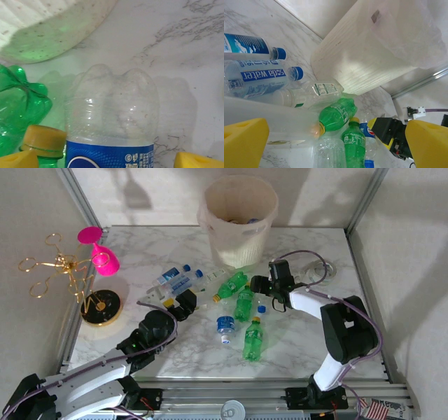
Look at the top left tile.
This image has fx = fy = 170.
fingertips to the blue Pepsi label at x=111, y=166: 8 mm
